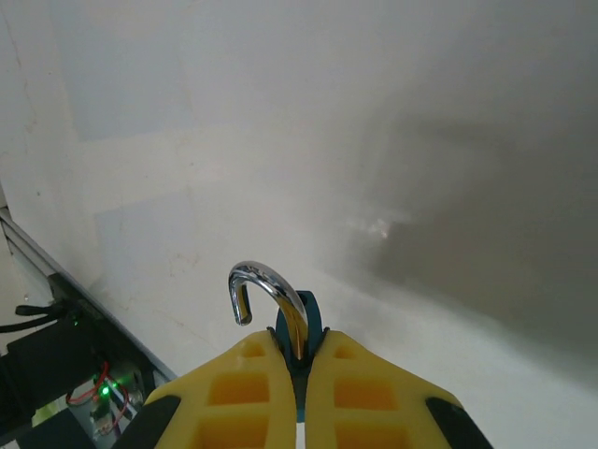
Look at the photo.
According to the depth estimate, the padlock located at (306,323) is three inches from the camera.
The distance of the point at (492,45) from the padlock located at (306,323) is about three inches.
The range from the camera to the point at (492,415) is four inches.
